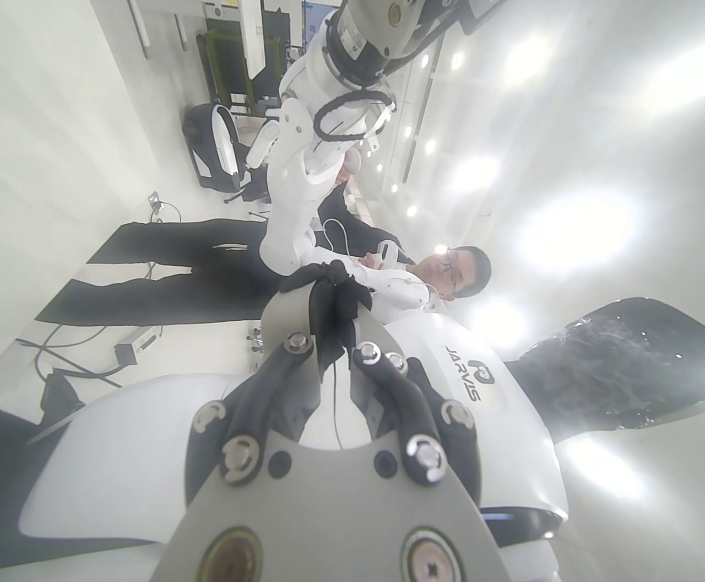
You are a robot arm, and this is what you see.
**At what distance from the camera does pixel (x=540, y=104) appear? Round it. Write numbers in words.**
Four hundred nineteen centimetres

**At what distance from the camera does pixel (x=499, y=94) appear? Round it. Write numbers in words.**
Four hundred forty-four centimetres

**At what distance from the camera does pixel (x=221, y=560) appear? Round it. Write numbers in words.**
Five centimetres

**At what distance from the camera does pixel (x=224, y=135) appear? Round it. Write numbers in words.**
Two hundred eleven centimetres

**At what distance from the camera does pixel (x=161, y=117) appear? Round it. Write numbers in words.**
One hundred seventy-two centimetres

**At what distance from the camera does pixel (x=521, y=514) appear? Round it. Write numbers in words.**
Twenty-three centimetres

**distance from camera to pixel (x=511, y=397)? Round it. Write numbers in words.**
Thirty centimetres

